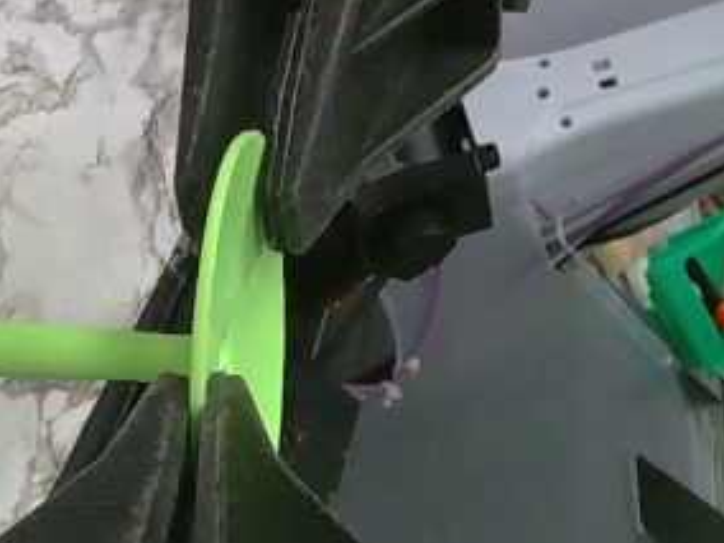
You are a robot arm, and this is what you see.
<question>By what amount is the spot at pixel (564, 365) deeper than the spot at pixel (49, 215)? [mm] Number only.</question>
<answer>339</answer>
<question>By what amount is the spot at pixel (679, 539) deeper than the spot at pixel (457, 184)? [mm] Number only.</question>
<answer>340</answer>
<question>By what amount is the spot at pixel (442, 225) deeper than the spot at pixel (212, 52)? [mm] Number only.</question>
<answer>308</answer>
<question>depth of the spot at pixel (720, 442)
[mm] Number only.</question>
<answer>988</answer>
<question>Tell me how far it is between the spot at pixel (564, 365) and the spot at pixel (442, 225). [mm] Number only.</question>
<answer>359</answer>
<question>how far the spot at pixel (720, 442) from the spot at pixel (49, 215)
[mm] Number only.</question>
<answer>736</answer>
